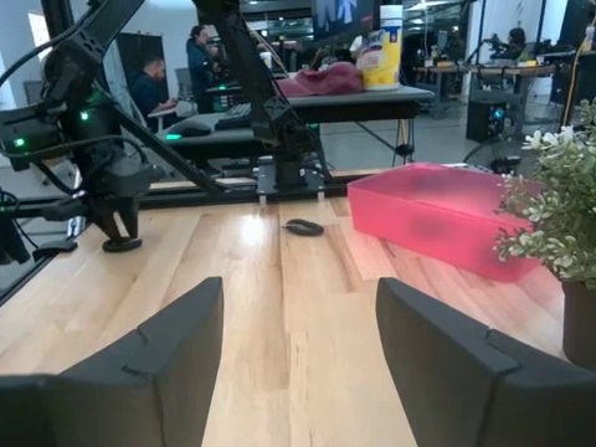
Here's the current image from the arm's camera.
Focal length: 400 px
[request] What is the distance between the camera and pixel <556, 312>?
[reply] Roughly 40.4 centimetres from the viewpoint.
[request] Camera distance of pixel <338, 106>?
[reply] The depth is 103.1 centimetres.
[request] Range to pixel <365, 334>?
[reply] I'd estimate 38.0 centimetres.
